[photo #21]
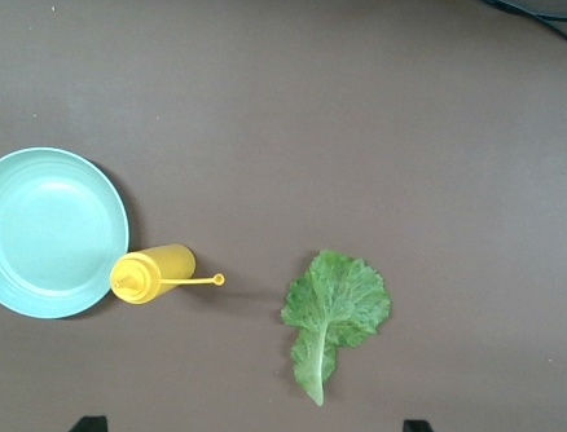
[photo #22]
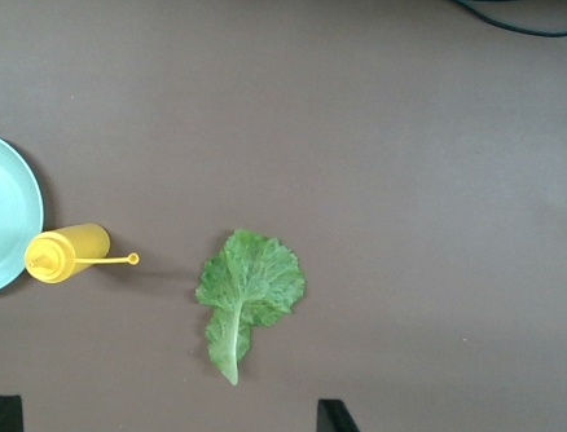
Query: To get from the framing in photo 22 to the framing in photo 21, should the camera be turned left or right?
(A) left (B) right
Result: (A)
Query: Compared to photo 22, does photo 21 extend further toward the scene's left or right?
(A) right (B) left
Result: (B)
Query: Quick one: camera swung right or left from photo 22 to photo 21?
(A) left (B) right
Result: (A)
